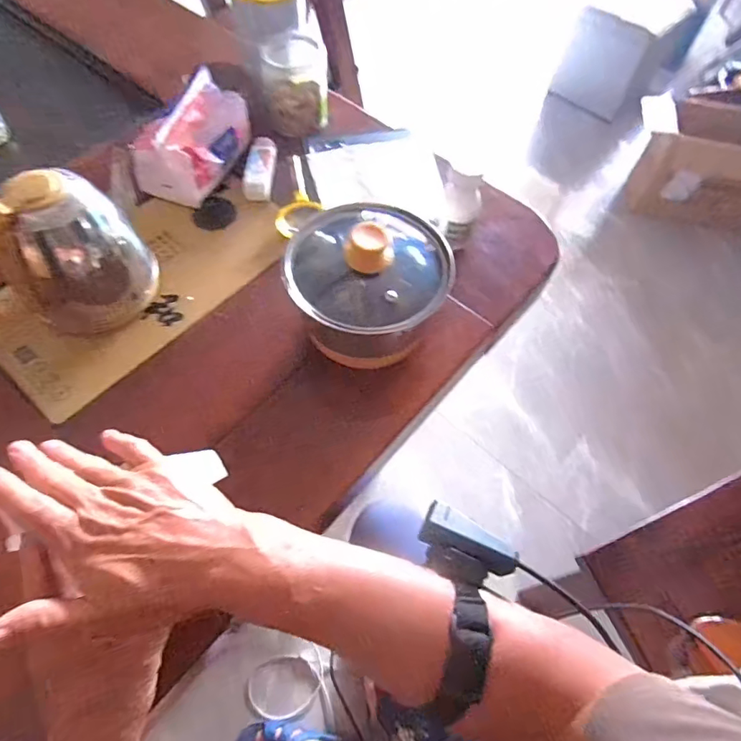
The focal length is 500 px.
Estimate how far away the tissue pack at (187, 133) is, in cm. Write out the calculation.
Edges: (237, 92), (144, 193)
Physical span ≈ 17.4 cm
Apparent span = √((237 - 144)² + (193 - 92)²) = 137 px
Depth = focal length · physical span / apparent span = 500 · 17.4 / 137 = 63.5 cm
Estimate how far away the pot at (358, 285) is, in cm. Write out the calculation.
Edges: (282, 280), (454, 280)
Physical span ≈ 17.6 cm
Apparent span = 454 - 282 = 172 px
Depth = focal length · physical span / apparent span = 500 · 17.6 / 172 = 51.2 cm
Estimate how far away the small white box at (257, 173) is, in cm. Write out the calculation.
Edges: (265, 137), (254, 202)
Physical span ≈ 8.8 cm
Apparent span = √((265 - 254)² + (202 - 137)²) = 66 px
Depth = focal length · physical span / apparent span = 500 · 8.8 / 66 = 66.7 cm
